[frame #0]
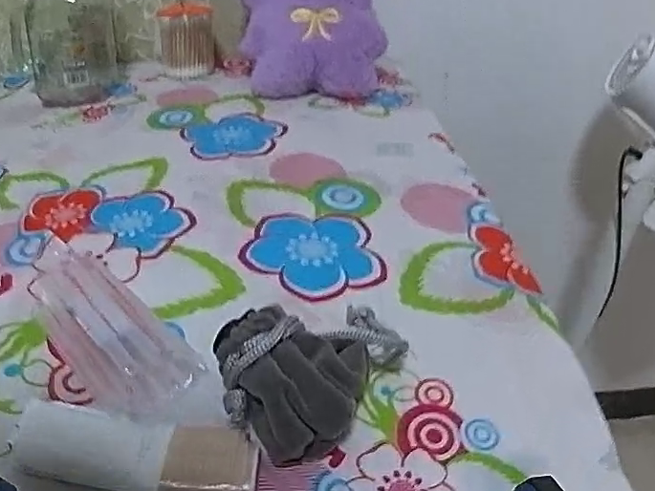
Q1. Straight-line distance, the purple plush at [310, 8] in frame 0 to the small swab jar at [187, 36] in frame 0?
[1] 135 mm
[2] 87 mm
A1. 1

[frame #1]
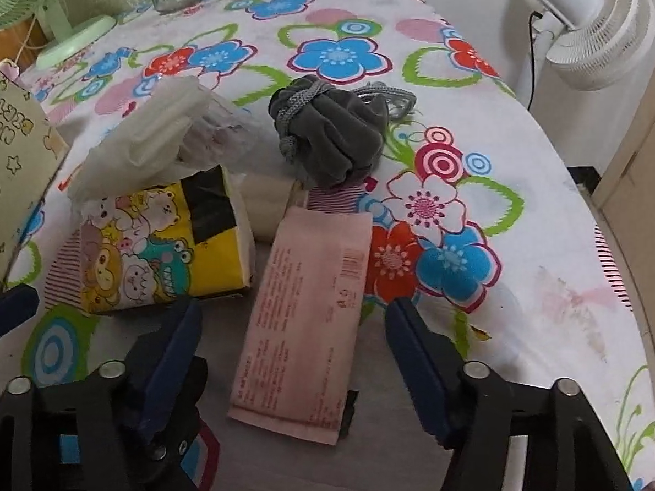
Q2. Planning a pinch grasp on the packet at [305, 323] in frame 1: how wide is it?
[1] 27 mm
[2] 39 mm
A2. 2

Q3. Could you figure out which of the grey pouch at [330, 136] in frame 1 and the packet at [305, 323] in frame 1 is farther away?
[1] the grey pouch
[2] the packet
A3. 1

